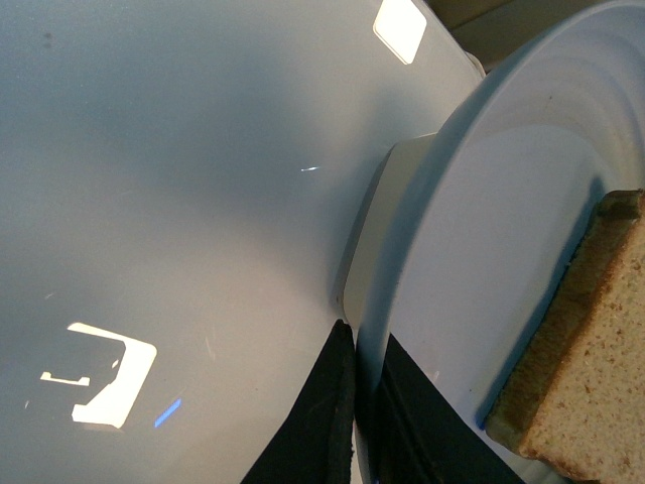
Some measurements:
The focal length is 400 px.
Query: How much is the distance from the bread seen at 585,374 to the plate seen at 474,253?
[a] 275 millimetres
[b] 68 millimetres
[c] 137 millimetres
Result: b
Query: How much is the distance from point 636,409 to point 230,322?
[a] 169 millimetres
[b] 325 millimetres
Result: b
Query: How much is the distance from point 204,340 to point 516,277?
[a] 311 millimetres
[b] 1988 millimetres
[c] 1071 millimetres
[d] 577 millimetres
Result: a
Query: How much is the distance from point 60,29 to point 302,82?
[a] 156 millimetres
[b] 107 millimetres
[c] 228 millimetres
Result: c
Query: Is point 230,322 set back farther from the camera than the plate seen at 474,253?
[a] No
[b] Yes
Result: b
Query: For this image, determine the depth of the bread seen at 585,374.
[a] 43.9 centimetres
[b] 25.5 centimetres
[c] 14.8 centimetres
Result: c
